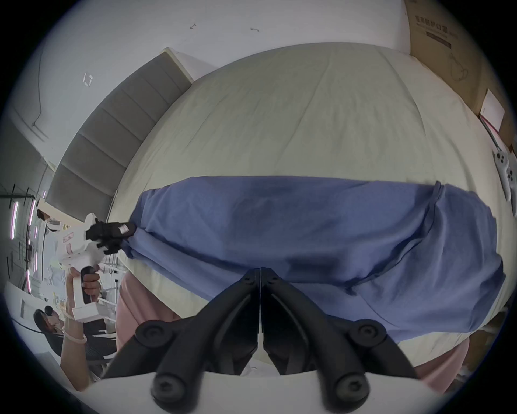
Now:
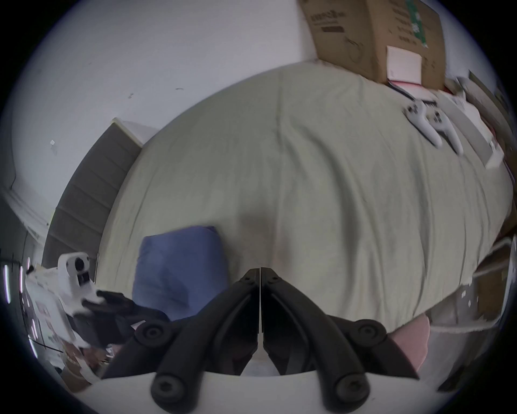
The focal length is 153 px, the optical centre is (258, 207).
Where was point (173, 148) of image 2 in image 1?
[247, 82]
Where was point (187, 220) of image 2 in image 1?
[291, 172]
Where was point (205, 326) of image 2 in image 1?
on the gripper
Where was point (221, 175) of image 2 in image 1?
[349, 127]
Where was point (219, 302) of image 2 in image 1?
on the gripper
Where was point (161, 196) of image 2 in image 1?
[231, 129]
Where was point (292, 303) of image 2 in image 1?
on the gripper
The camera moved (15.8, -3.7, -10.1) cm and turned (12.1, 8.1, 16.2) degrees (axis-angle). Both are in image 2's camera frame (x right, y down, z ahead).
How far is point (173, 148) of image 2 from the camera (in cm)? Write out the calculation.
Same point in image 1: (247, 82)
Lens distortion: too large to triangulate
Depth ≈ 53.9 cm
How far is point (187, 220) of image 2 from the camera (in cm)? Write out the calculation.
Same point in image 1: (291, 172)
Lens distortion: too large to triangulate
Depth ≈ 30.1 cm
